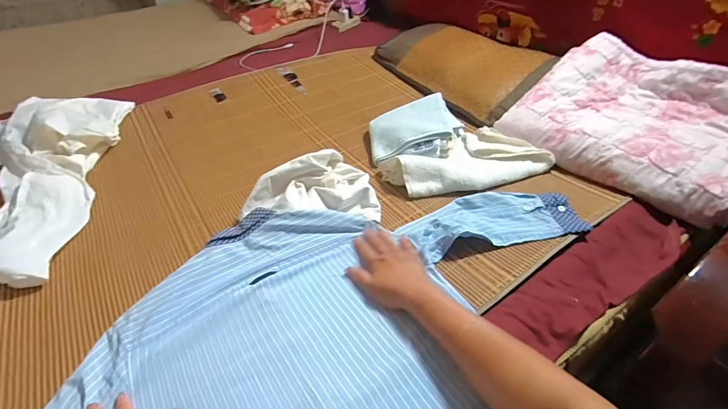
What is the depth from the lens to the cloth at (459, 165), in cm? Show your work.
Opposite edges: (377, 168), (554, 156)
True size across the line of sight ≈ 37.7 cm
Size in the image = sqrt((554 - 377)^2 + (168 - 156)^2) = 177 px
Focal length ≈ 370 px
Distance = focal length * true size / size in the image = 370 * 37.7 / 177 = 78.8 cm
